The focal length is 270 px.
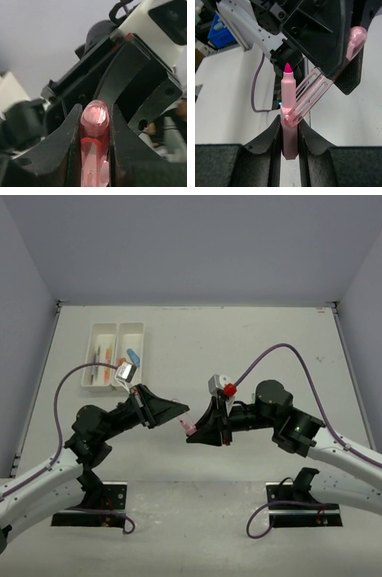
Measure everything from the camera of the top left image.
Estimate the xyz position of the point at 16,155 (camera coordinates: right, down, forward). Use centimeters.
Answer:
(-14.3, 11.5, 51.6)

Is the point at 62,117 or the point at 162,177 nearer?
the point at 162,177

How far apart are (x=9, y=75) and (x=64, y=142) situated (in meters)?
0.73

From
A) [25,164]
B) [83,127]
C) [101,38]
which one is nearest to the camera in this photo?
[25,164]

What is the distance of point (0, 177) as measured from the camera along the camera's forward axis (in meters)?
0.04

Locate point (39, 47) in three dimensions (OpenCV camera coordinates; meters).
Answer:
(-0.154, -0.132, 0.768)

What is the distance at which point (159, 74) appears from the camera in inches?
8.06

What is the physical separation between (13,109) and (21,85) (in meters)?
0.33

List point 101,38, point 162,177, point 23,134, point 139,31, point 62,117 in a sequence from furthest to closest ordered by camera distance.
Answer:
point 23,134
point 101,38
point 62,117
point 139,31
point 162,177

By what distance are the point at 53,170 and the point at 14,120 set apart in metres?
0.45

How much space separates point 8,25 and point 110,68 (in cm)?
62.2

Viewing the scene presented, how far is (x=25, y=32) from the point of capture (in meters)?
0.75

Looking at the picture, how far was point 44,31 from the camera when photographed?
29.44 inches

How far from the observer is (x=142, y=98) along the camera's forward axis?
0.673 feet

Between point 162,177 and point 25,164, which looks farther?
point 25,164

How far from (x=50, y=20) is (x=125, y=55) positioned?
23.19 inches

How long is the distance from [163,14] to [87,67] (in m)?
0.08

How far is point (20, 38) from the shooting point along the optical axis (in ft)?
2.48

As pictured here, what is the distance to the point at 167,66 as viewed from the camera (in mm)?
211

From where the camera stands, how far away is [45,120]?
229 millimetres

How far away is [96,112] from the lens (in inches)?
4.62

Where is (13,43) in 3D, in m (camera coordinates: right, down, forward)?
(-0.225, -0.142, 0.760)

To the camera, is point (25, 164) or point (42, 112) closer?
point (25, 164)
